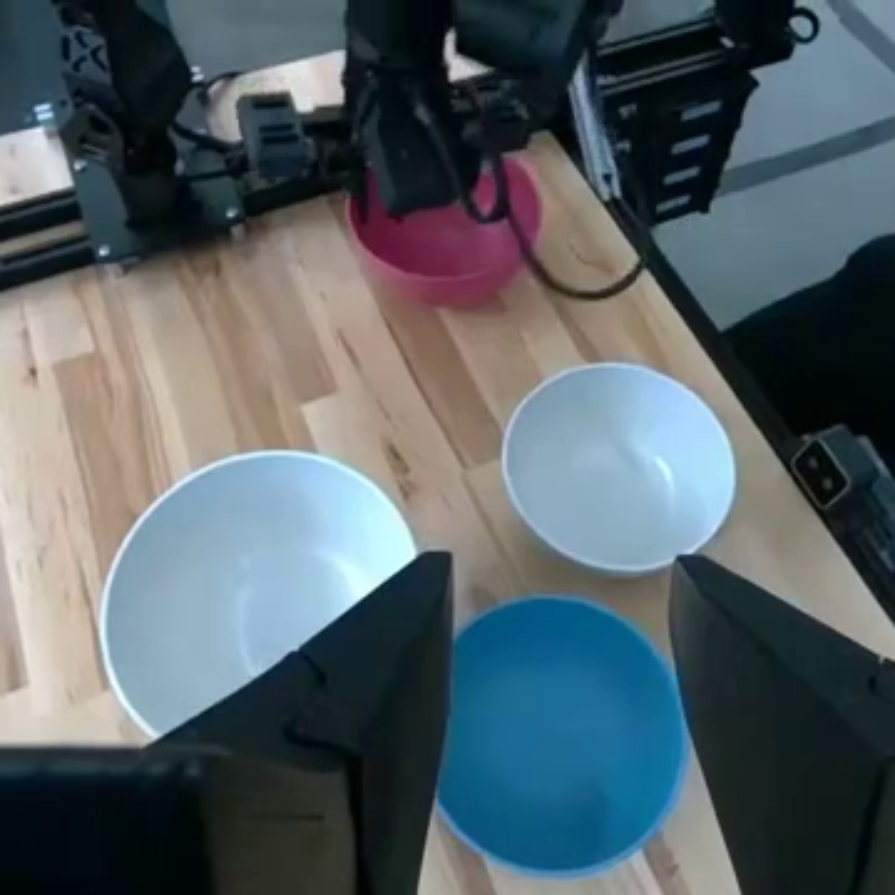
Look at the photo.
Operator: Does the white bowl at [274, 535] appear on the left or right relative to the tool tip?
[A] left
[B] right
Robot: A
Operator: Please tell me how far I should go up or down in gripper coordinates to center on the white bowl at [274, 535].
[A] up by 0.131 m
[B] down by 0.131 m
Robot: B
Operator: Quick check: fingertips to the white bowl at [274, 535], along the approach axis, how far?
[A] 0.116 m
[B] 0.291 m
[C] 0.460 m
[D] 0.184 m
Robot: B
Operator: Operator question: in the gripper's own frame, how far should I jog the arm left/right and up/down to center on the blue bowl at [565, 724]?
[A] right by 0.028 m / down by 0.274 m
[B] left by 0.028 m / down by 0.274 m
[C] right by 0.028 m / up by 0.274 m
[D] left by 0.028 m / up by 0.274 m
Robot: A
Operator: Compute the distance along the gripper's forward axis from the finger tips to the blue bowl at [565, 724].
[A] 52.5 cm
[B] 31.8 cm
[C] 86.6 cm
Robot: B
